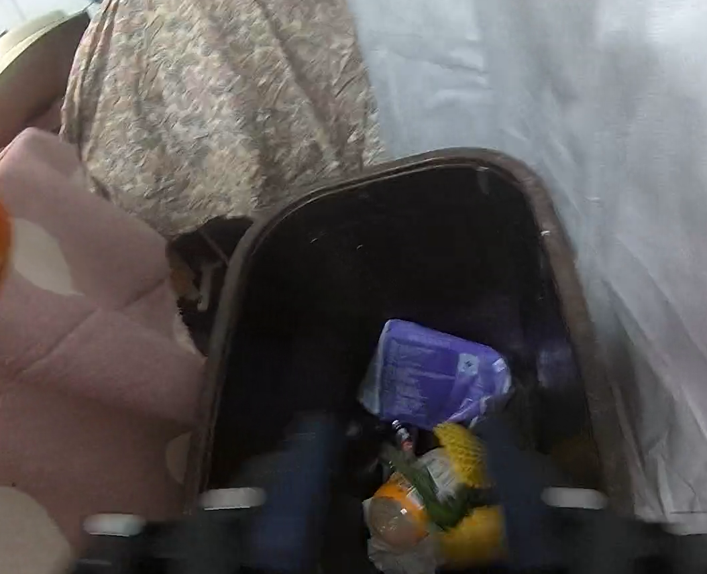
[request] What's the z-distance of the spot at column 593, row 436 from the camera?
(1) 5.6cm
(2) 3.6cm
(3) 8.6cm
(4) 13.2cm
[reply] (4)
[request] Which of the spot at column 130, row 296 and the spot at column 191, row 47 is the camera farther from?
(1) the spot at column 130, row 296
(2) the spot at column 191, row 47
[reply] (2)
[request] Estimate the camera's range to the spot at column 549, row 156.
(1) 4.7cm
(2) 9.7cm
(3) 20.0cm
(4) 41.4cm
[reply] (3)
